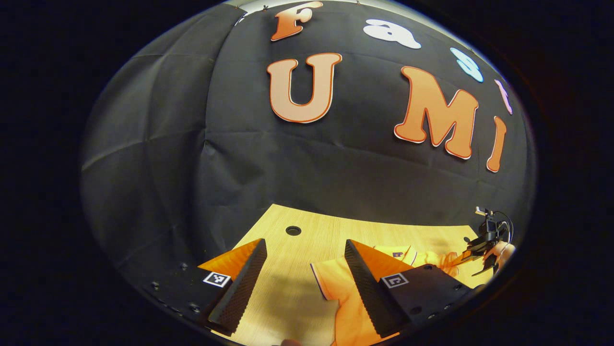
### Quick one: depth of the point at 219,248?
That's 63.8 centimetres.

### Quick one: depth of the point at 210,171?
That's 56.0 centimetres.

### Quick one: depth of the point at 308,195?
That's 59.7 centimetres.

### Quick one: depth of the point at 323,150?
That's 52.1 centimetres.

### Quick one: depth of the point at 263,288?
That's 26.8 centimetres.

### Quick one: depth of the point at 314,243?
That's 46.1 centimetres.

